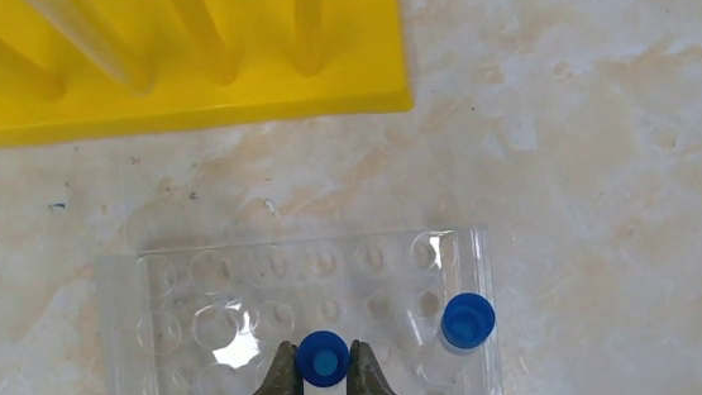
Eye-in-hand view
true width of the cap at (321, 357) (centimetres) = 1.2
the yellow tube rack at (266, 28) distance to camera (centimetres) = 20.4
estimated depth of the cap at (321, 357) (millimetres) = 125
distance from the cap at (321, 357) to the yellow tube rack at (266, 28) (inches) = 5.5
